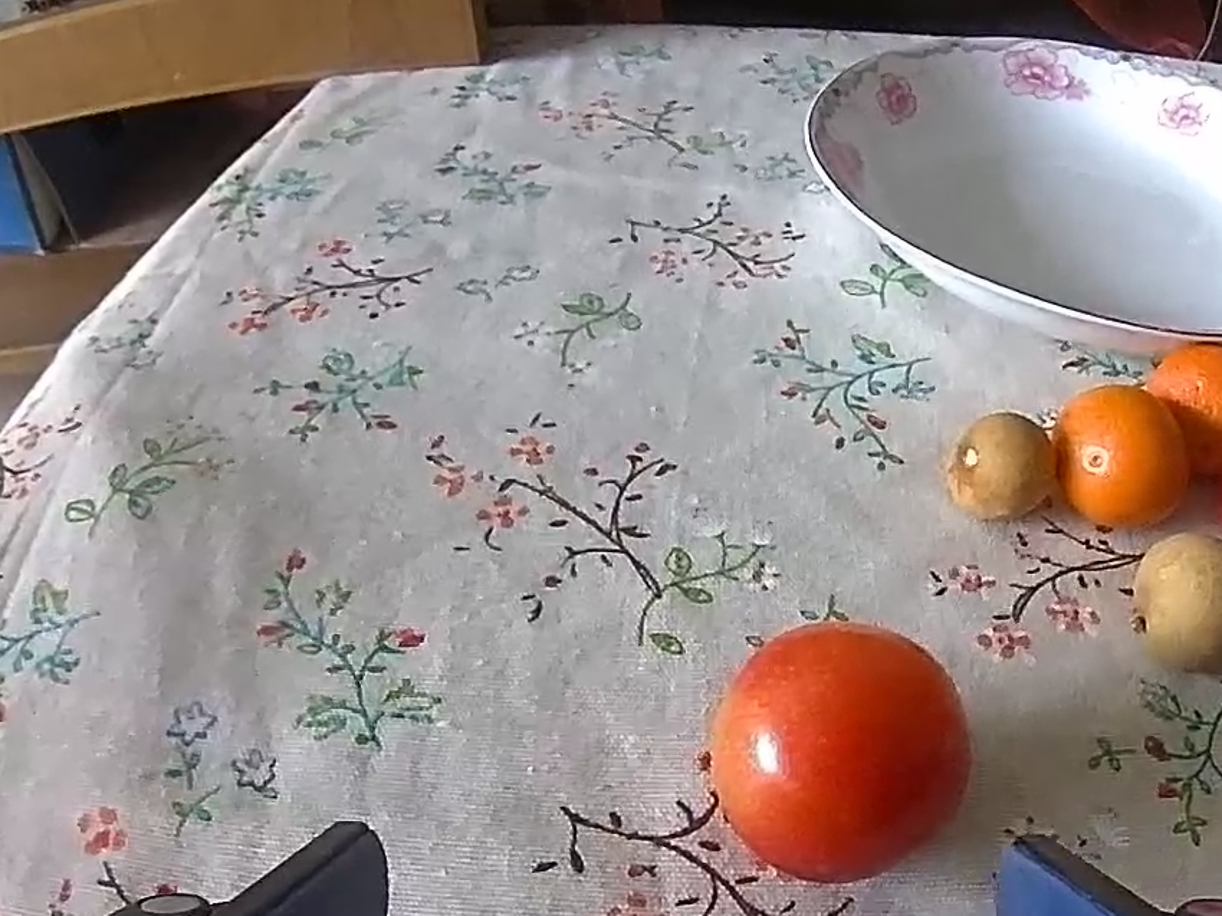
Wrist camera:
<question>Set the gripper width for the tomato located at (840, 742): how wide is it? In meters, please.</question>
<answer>0.042 m.</answer>
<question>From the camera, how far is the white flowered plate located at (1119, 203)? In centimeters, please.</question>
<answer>32.5 cm.</answer>
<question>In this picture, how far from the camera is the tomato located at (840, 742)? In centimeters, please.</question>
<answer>16.5 cm.</answer>
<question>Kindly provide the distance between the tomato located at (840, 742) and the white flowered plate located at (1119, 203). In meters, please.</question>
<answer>0.254 m.</answer>
